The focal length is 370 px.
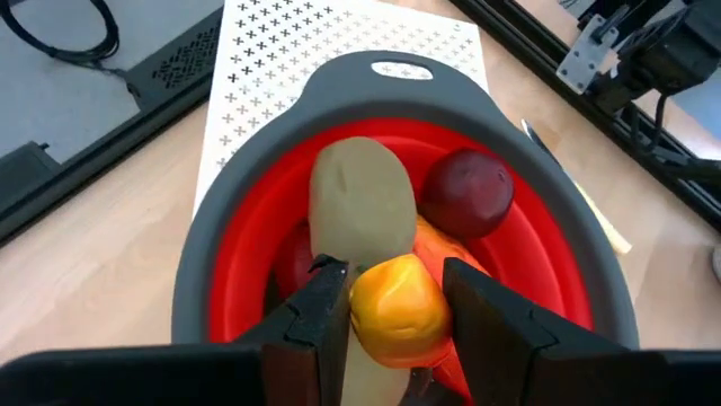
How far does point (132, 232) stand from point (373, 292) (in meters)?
0.311

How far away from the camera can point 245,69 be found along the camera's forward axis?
248 mm

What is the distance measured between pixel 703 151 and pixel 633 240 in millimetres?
245

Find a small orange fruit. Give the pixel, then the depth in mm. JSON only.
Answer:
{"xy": [397, 310], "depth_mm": 86}

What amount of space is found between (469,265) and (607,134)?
0.566 meters

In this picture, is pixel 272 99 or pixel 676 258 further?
pixel 676 258

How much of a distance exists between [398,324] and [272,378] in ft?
0.162

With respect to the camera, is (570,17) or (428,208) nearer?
(428,208)

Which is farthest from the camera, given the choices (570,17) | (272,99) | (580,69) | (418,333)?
(570,17)

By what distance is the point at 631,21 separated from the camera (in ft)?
1.929

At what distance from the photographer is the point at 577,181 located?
49.2cm

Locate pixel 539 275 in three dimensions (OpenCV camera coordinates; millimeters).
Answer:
(98, 39, 203)

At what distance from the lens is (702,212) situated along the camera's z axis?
53.3cm

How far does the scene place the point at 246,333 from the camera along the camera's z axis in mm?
63

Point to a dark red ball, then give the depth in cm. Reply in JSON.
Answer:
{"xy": [464, 191], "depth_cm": 17.6}

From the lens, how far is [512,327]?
0.065 meters

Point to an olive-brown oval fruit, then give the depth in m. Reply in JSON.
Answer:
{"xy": [361, 201], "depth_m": 0.142}

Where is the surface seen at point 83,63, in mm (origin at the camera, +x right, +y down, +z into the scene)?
(-937, -479, 1208)

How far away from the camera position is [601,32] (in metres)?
0.583

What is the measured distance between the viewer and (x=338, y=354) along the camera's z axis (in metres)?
0.079
